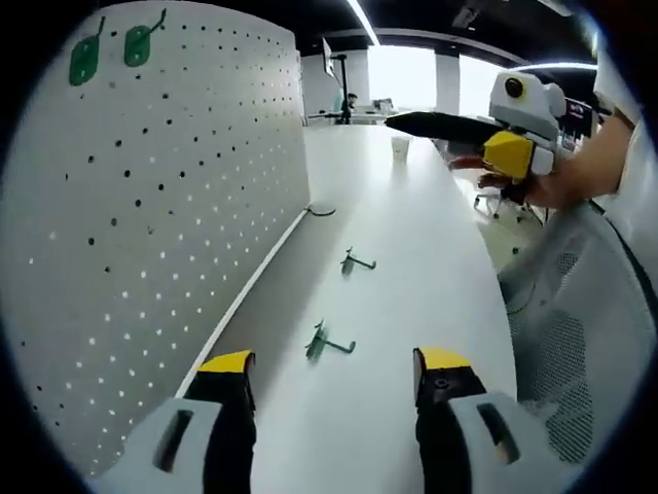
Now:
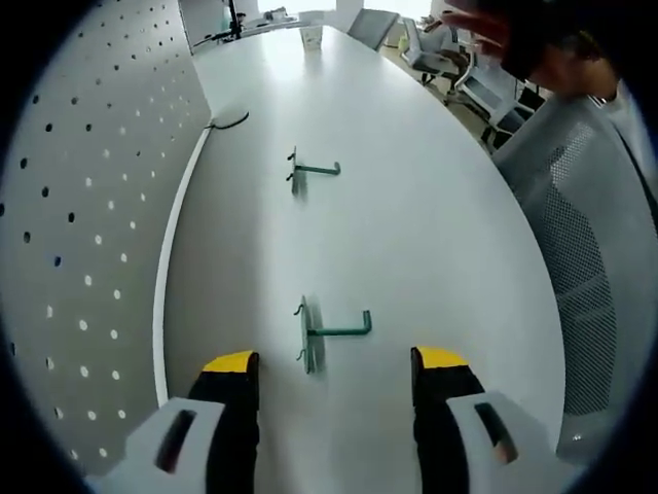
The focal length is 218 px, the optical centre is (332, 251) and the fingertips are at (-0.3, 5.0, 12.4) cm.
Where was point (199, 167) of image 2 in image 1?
[288, 242]
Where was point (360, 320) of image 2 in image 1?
[348, 344]
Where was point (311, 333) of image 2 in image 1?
[318, 338]
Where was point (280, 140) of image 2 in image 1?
[350, 235]
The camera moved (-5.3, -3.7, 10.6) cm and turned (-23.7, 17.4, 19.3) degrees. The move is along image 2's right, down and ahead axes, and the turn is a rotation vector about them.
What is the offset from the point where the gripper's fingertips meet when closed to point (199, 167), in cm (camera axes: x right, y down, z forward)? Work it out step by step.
Same point in image 1: (288, 242)
Lens distortion: too large to triangulate
Depth by eye ≈ 19.6 cm
Right of the camera ≈ -14.6 cm
Down from the camera ≈ -9.3 cm
From the fingertips = (right, down, depth) − fingertips = (-14.6, -9.3, 19.6) − (-0.3, 5.0, 12.4) = (-14.3, -14.3, 7.2) cm
Would the fingertips close on that exact spot? no
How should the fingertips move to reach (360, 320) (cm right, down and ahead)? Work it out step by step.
Same point in image 1: (348, 344)
Lens distortion: too large to triangulate
Depth by eye ≈ 13.0 cm
Right of the camera ≈ 1.8 cm
Down from the camera ≈ 4.3 cm
From the fingertips = (right, down, depth) − fingertips = (1.8, 4.3, 13.0) − (-0.3, 5.0, 12.4) = (2.1, -0.7, 0.6) cm
Would the fingertips close on that exact spot? maybe
